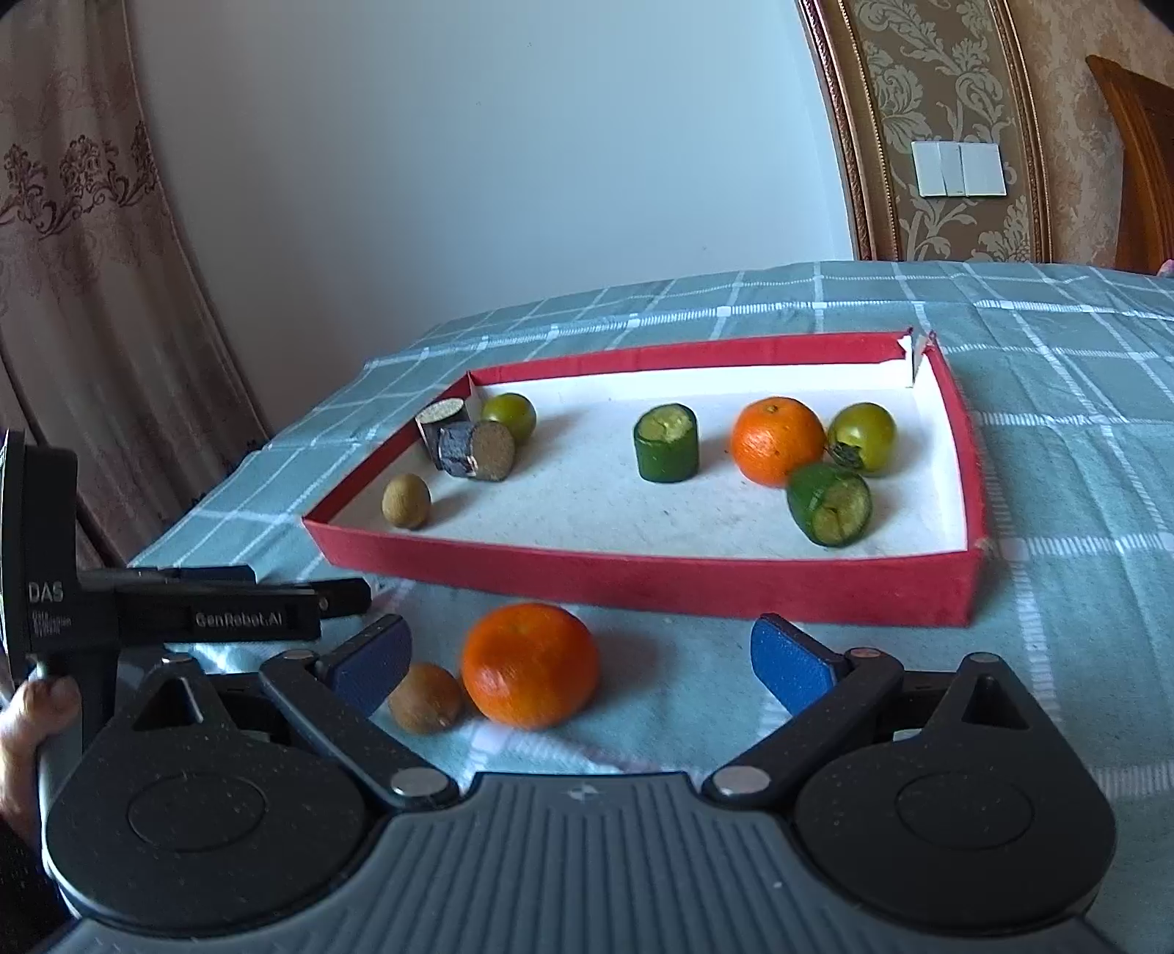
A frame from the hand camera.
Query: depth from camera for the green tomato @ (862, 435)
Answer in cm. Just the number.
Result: 21.0
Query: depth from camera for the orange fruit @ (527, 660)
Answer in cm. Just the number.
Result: 15.9
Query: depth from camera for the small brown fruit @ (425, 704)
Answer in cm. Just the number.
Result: 16.9
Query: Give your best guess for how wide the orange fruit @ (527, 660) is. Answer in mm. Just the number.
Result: 44
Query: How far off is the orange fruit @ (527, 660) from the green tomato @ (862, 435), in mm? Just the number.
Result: 162
